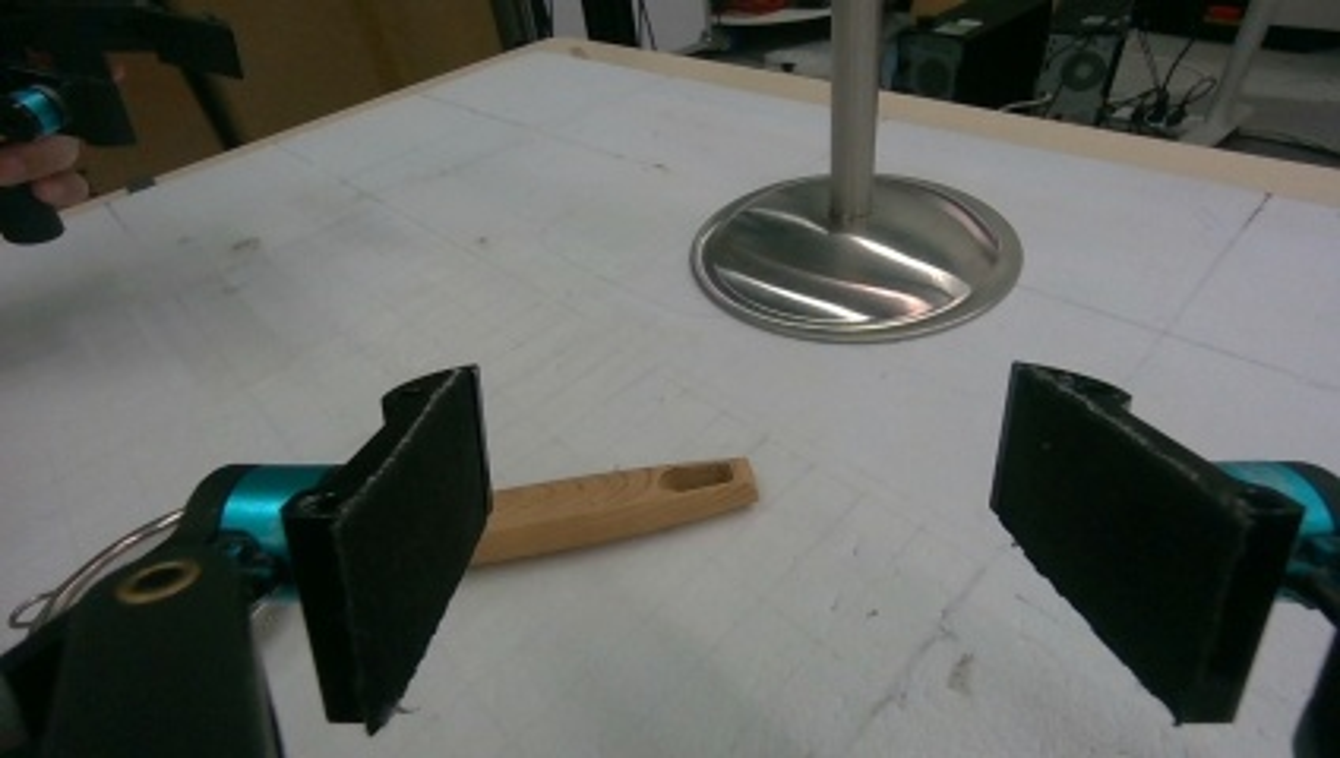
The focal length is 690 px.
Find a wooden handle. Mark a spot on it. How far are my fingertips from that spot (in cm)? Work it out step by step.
Where the fingertips would meet: pixel (722, 431), depth ≈ 11.2 cm
Wooden handle: pixel (583, 513), depth ≈ 20.6 cm
Forward = object depth − fingertip depth = 20.6 − 11.2 = 9.4 cm
Right of the fingertips ≈ -3.4 cm
Down from the fingertips ≈ 3.2 cm
Distance = √(forward² + right² + down²) = √(9.4² + (-3.4)² + 3.2²) = 10.5 cm
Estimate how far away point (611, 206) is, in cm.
38.7
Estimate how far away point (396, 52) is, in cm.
177.8
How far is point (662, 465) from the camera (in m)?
0.219
